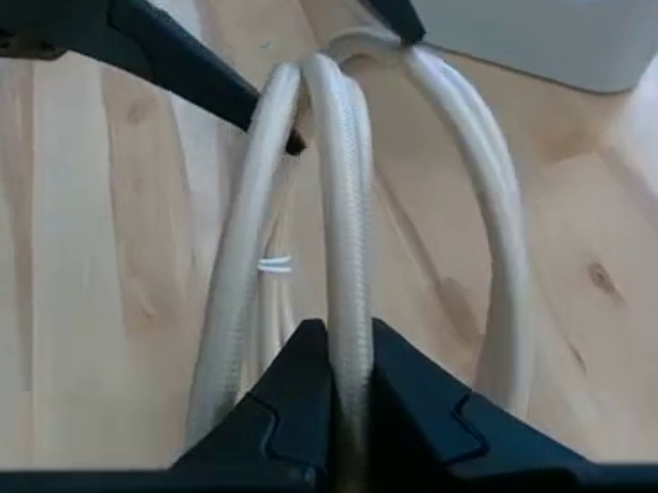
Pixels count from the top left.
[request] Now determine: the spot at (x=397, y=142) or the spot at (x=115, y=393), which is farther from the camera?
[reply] The spot at (x=397, y=142).
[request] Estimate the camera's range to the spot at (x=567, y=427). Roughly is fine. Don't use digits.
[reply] Nine inches.
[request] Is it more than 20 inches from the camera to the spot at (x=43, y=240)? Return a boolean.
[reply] False
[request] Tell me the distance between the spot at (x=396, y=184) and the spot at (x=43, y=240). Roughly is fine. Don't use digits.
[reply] Seven inches.
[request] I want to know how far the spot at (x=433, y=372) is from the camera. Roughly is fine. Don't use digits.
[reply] Three inches.
